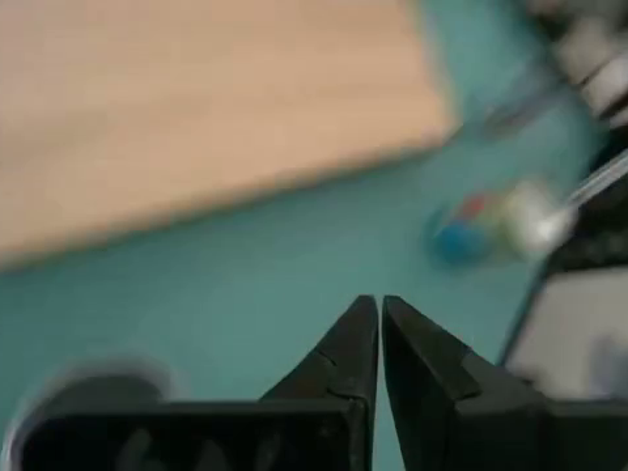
What distance separates the spot at pixel column 67, row 348 from the camera?
(A) 12.6 cm (B) 25.0 cm
B

Is the spot at pixel column 310, row 226 at less than 70 cm from the camera?
(A) No (B) Yes
B

Relative to the camera, is the spot at pixel column 15, row 144 farther off than the spot at pixel column 156, row 263?
(A) Yes (B) No
B

Of the spot at pixel column 551, row 233 and the spot at pixel column 605, row 321, which one is farther from the camera?
(A) the spot at pixel column 605, row 321 (B) the spot at pixel column 551, row 233
A

Work out how far the spot at pixel column 254, row 251 is from the camera's viewpoint.
(A) 61.5 cm (B) 31.2 cm (C) 238.9 cm (D) 121.2 cm
B

